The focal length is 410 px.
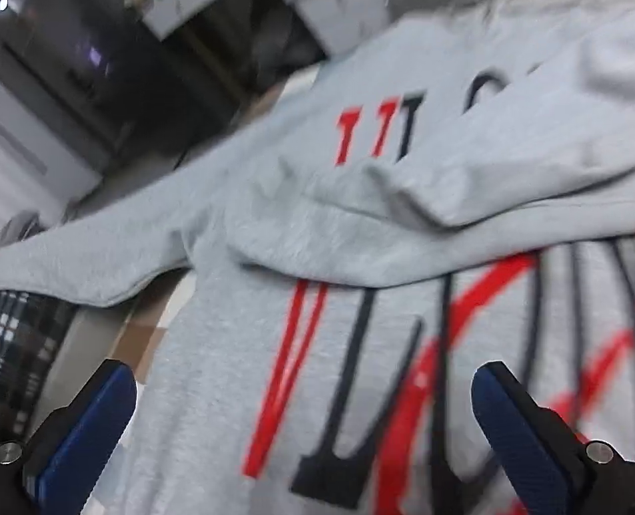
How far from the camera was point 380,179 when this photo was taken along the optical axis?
0.23 meters

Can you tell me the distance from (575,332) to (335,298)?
135 millimetres

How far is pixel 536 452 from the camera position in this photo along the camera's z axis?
72 millimetres

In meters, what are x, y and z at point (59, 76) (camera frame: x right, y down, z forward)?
(-1.398, -0.972, 1.742)

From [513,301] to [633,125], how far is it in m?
0.13

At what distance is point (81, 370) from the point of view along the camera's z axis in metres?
0.39

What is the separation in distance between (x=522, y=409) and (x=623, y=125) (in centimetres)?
19.2

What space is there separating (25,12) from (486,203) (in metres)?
2.19

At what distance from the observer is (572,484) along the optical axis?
0.06 m

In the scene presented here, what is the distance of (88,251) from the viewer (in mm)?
352

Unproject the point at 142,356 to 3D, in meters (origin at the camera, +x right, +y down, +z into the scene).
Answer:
(-0.150, 0.086, 0.322)

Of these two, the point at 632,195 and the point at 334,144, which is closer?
the point at 632,195

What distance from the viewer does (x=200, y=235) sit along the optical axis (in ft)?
1.14

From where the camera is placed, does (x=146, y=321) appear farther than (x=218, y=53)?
No

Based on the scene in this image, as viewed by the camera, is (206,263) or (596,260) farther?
(206,263)

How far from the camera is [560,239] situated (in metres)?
0.17

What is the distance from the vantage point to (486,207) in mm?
198

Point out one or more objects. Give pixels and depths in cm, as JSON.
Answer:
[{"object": "folded sleeve", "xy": [527, 182], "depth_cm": 19.1}]
